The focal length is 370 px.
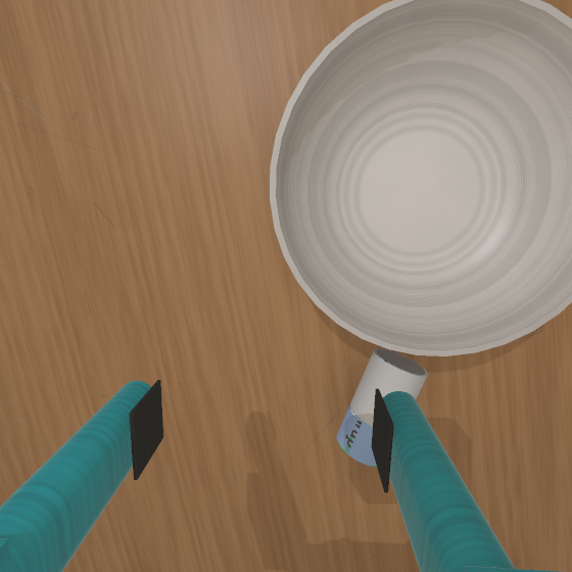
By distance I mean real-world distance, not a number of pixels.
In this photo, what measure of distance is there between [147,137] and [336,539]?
11.60 inches

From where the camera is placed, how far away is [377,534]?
0.261 m

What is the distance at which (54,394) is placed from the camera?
0.255 metres

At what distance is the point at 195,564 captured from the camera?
27.3 centimetres

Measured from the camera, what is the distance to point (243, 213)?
227mm

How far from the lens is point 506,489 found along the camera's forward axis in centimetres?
25.0

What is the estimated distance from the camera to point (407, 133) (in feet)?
0.690

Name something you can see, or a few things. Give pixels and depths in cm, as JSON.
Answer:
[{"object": "battery", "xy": [360, 414], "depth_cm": 21.7}, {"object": "bowl", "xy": [432, 175], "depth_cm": 21.4}]

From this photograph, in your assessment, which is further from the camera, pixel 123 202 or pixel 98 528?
pixel 98 528

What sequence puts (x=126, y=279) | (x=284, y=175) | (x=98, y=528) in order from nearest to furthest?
(x=284, y=175) < (x=126, y=279) < (x=98, y=528)

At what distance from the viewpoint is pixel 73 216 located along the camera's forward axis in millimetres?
233

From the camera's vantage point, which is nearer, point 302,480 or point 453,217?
point 453,217

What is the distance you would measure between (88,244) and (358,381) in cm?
19.2

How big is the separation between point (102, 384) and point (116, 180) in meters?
0.134

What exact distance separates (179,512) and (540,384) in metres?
0.258

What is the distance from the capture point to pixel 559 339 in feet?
0.756

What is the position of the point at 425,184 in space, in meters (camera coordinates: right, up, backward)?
(0.080, 0.058, -0.215)

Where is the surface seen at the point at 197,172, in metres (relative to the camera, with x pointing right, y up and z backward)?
(-0.053, 0.068, -0.224)
